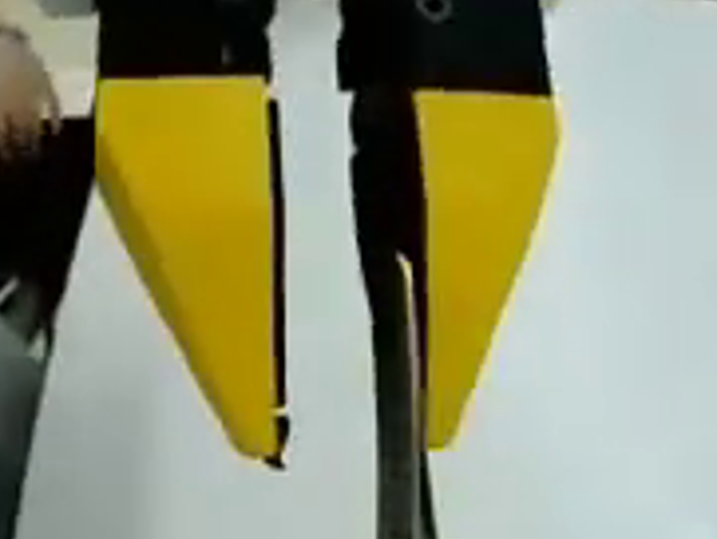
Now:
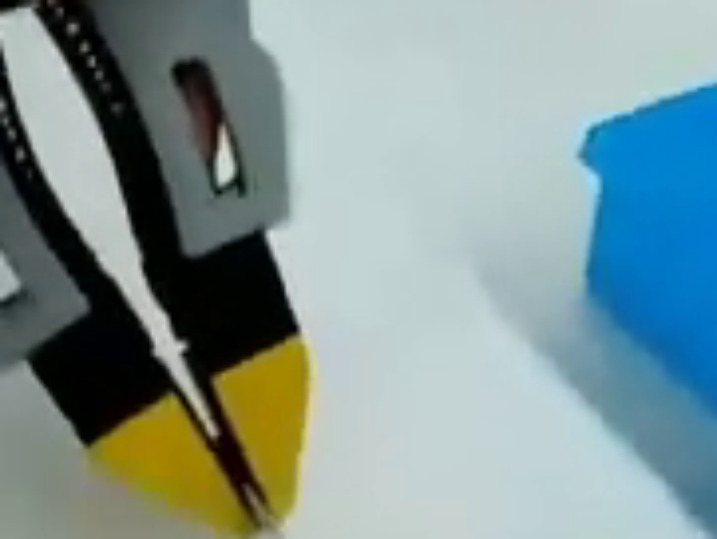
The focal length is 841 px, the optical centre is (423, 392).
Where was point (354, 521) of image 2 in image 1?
out of view
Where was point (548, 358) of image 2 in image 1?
out of view
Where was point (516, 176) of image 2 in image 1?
out of view
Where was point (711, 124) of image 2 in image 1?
out of view
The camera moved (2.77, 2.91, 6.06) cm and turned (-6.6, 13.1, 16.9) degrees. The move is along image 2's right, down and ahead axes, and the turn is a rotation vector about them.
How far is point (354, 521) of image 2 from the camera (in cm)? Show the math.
In image 1: out of view, so can't triangulate
Estimated depth: about 19.7 cm
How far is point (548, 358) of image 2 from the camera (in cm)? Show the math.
In image 1: out of view, so can't triangulate
Estimated depth: about 22.9 cm
